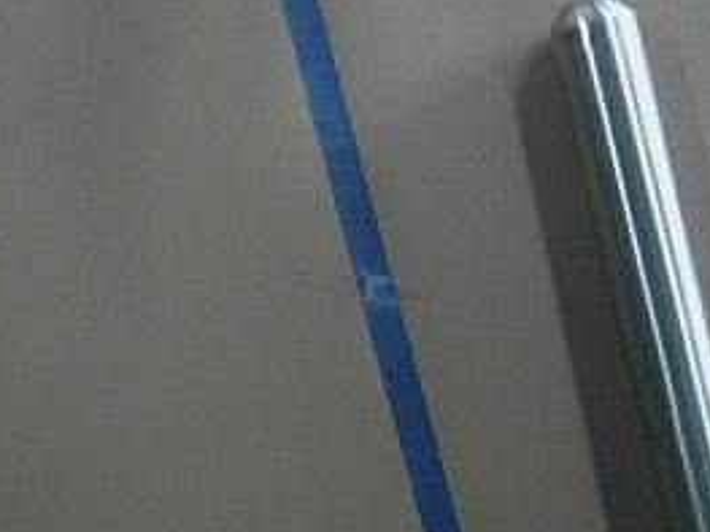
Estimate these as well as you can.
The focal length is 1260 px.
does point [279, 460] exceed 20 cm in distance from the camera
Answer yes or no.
Yes

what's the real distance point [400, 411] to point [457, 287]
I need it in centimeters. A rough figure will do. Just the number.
4

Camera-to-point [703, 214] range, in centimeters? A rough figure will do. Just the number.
34

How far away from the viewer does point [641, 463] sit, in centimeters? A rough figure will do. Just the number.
34

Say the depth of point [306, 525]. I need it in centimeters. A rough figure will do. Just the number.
35

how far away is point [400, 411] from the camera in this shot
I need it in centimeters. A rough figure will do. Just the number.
34

